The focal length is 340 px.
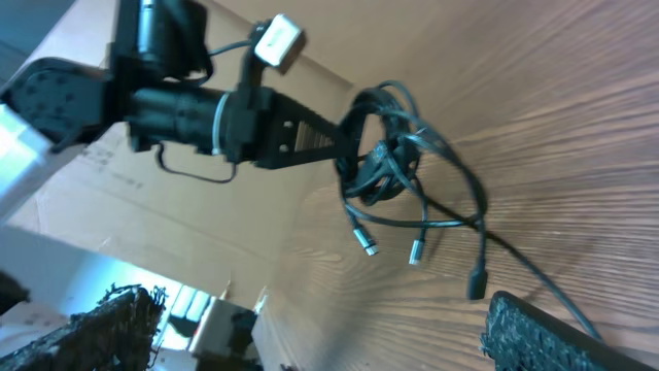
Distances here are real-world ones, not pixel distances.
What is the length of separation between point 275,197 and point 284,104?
717 millimetres

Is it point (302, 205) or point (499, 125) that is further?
point (302, 205)

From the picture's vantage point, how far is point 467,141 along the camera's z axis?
1.226 ft

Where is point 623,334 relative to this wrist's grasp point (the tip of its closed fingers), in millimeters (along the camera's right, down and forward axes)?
(157, 44, 80)

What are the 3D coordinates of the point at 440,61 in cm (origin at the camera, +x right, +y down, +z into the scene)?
(18.2, -19.6, 53.4)

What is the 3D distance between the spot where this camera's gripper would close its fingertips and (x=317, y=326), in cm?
47.1

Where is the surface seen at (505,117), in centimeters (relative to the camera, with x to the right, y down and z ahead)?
(17.9, -6.6, 33.3)

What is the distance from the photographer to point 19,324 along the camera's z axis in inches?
12.47

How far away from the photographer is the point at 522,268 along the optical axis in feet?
0.800

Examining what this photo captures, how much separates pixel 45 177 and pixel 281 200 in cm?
69.7

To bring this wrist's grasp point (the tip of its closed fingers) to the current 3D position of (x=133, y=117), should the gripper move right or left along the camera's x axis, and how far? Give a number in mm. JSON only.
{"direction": "left", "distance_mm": 167}

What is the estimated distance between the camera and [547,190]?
9.96 inches

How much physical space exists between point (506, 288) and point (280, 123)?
0.219m

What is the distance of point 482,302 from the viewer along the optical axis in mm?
263

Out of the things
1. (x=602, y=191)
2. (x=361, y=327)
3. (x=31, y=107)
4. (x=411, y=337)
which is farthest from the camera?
(x=361, y=327)

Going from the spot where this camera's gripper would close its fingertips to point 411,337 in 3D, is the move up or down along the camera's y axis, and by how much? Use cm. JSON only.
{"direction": "down", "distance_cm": 11.3}

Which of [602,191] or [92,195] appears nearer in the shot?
[602,191]

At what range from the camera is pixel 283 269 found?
860mm

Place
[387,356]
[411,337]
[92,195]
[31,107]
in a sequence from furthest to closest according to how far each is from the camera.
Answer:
[92,195]
[387,356]
[411,337]
[31,107]

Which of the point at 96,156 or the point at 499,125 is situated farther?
the point at 96,156

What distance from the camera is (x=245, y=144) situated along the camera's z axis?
0.886 ft

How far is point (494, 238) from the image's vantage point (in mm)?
279

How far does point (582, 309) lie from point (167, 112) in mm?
330

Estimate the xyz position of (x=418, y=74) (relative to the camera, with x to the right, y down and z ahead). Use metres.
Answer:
(0.164, -0.194, 0.593)

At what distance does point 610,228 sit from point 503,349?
0.564 ft

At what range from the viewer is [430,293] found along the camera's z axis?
323 mm

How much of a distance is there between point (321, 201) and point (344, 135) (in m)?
0.521
